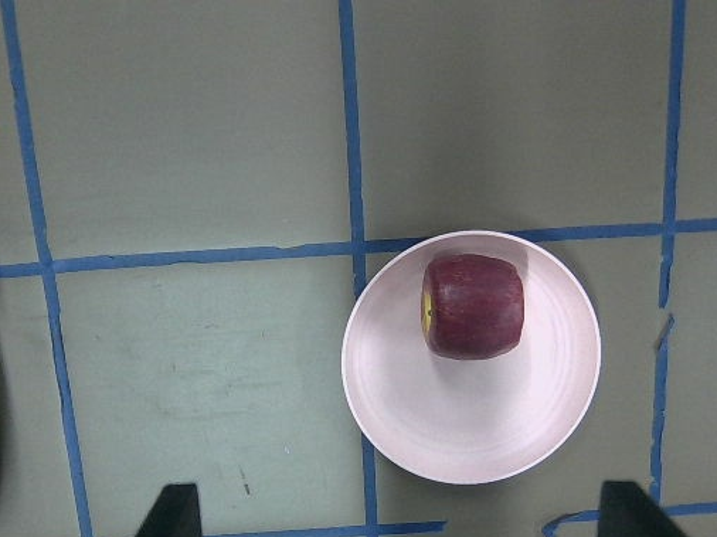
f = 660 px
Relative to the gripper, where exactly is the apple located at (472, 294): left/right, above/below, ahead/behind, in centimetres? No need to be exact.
To get to the apple located at (472, 294): 6 cm right, 1 cm up and 29 cm forward.

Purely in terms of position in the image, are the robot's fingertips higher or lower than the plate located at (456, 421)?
In the image, the robot's fingertips appear lower than the plate located at (456, 421).

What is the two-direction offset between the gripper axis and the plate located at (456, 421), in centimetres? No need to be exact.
Aligning the claw with the plate located at (456, 421) in the gripper's own frame takes 7 cm right and 11 cm down.

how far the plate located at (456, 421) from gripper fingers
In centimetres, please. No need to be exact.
The plate located at (456, 421) is 38 cm away.

